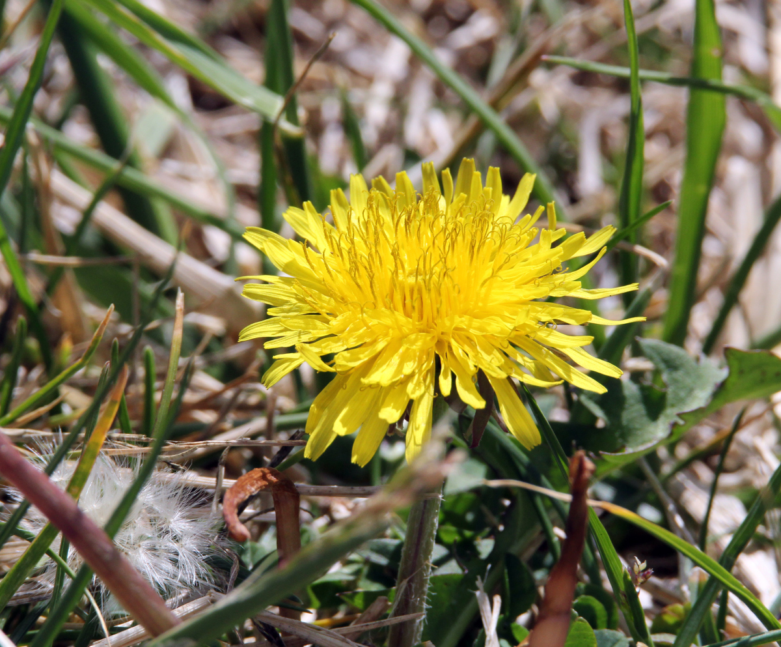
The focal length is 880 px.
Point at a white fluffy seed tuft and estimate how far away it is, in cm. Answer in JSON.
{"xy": [146, 529], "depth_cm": 8.9}
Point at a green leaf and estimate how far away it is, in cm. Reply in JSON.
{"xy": [651, 402], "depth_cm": 10.6}
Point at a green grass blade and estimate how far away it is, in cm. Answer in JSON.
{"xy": [593, 525], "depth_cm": 8.6}
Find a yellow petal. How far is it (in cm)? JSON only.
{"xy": [420, 419], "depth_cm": 8.1}
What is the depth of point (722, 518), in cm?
11.9
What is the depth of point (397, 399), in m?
0.08
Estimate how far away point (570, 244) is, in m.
0.09
